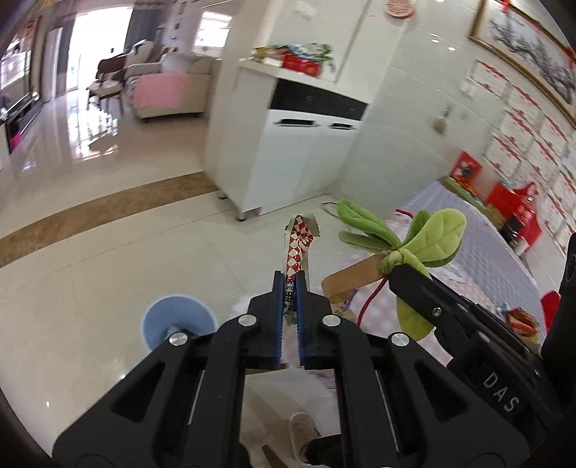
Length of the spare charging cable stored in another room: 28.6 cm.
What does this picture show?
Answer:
A black gripper is at a green leaf-shaped plush item with a brown tag, in a bright tiled room with a white cabinet, a cloth-covered table and a light blue bin on the floor.
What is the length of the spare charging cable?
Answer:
28.6 cm
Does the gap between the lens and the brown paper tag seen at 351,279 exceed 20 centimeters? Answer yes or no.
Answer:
No.
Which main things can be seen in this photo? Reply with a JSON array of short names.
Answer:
["black gripper", "green leaf-shaped plush item", "brown tag", "light blue round bin", "white cabinet", "table with a patterned cloth", "framed picture", "sofa", "chair"]
